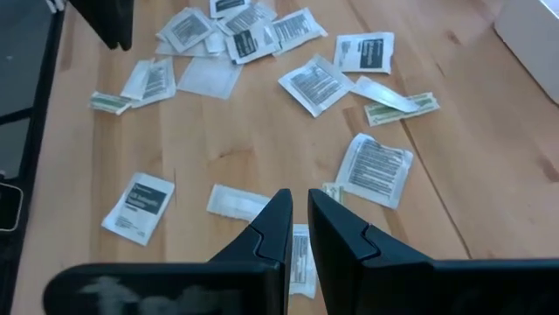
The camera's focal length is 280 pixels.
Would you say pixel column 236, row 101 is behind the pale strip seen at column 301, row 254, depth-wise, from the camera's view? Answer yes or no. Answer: Yes.
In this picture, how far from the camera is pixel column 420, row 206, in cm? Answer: 21.6 centimeters.
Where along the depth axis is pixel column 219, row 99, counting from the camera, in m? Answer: 0.294 meters.
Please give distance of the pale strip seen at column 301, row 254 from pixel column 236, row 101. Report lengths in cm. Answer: 16.1 centimeters.
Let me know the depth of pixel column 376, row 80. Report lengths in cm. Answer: 27.0 centimeters.
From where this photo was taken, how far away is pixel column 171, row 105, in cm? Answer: 30.1 centimeters.
